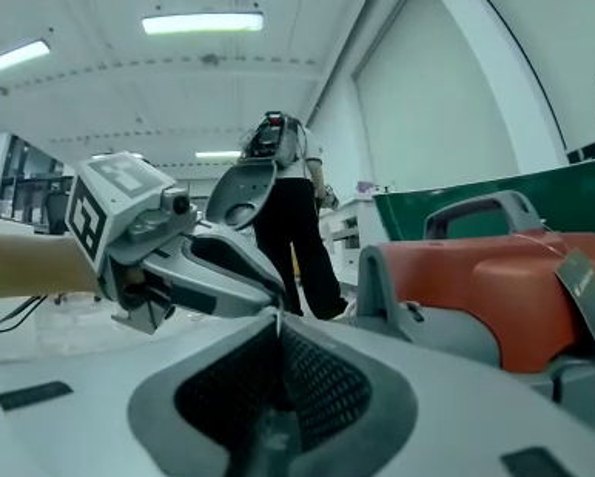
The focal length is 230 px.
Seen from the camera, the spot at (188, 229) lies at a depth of 0.20 meters.
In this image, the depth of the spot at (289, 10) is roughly 1.76 meters.
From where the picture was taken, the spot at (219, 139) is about 4.25 meters away.
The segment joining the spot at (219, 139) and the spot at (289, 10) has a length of 2.95 meters.
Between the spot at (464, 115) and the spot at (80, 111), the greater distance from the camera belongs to the spot at (80, 111).
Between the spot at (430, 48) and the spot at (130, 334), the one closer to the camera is the spot at (130, 334).
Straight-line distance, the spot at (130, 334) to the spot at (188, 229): 1.33 meters.
